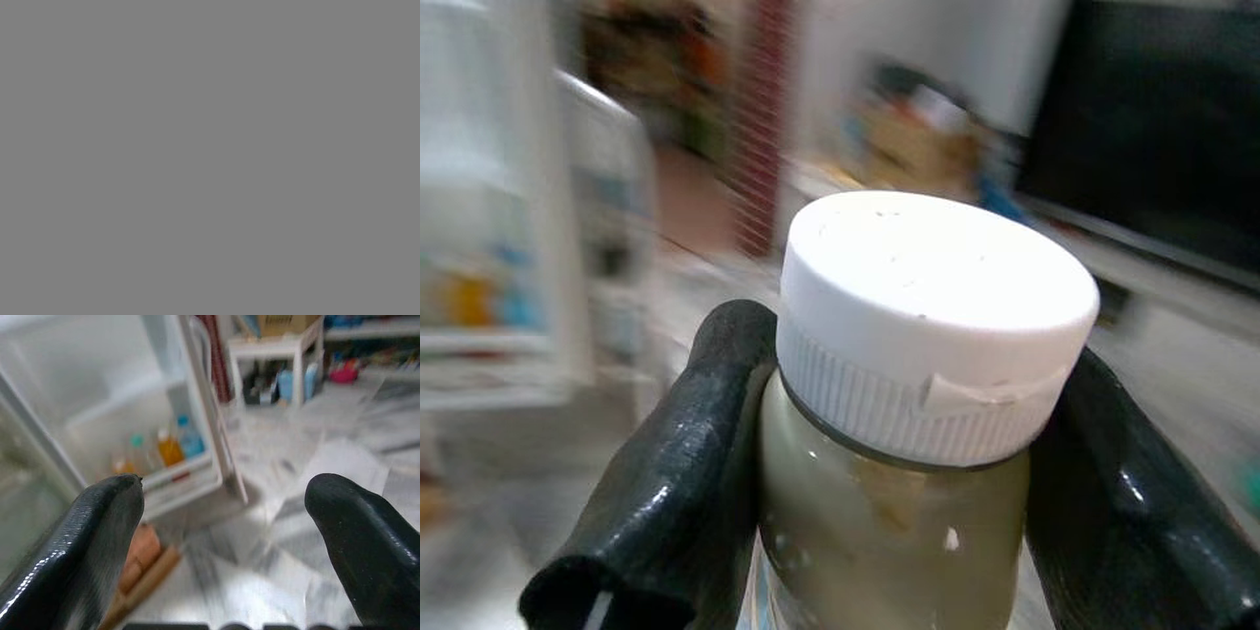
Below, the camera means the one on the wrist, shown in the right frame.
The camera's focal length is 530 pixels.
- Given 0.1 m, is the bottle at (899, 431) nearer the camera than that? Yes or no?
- Yes
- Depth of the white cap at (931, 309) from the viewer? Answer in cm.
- About 5.6 cm
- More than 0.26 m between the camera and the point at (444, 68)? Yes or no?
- Yes
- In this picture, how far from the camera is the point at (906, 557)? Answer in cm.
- About 6.4 cm
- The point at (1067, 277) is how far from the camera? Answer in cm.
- About 6.7 cm
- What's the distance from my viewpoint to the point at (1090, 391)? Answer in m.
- About 0.069 m
